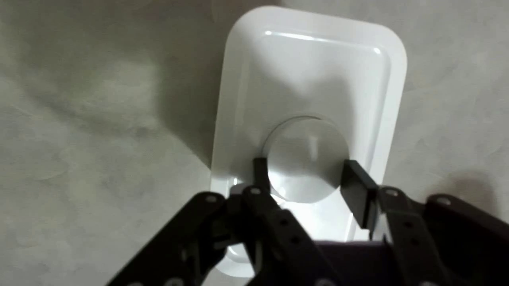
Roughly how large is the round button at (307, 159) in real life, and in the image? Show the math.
Physical size ≈ 4.9 cm
Opposite edges: (298, 117), (317, 201)
Apparent size = √((317 − 298)² + (201 − 117)²) = 86 px
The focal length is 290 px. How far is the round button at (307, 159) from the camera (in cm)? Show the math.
Distance = focal length × physical size ÷ apparent size = 290 × 4.9 ÷ 86 = 16.5 cm
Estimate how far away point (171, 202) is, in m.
0.34
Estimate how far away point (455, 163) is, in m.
0.38
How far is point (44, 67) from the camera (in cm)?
28.9
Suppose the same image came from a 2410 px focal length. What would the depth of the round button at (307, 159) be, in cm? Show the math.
Distance = focal length × physical size ÷ apparent size = 2410 × 4.9 ÷ 86 = 137.3 cm
